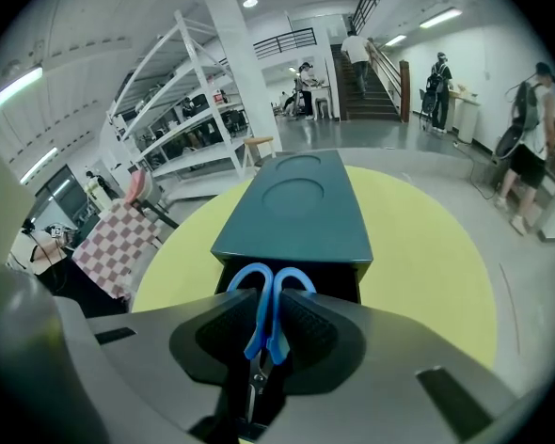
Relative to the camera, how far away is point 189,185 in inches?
82.18

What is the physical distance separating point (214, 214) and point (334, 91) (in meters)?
3.370

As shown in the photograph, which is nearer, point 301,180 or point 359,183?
point 301,180

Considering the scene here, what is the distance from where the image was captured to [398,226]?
0.180 m

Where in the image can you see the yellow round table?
(424, 276)

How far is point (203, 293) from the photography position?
183 millimetres

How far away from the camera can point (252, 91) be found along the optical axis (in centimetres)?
110.6

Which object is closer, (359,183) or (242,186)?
(359,183)

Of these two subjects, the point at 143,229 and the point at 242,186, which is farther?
the point at 143,229

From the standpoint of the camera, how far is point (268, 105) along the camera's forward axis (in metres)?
1.242

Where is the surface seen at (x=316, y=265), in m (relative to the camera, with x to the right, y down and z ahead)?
(0.032, 0.035, 0.110)

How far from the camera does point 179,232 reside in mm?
295

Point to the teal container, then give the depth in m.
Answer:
(297,210), 0.150 m

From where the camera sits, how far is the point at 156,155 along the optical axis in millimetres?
3882

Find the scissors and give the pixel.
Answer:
(261, 317)

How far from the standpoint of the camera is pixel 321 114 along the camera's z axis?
2.837m

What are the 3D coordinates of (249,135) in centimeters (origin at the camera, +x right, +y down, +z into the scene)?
(-31.3, -98.7, 145.1)

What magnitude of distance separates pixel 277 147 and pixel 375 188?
1.602 m

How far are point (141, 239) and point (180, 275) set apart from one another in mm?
1171

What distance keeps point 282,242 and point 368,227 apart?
0.150m
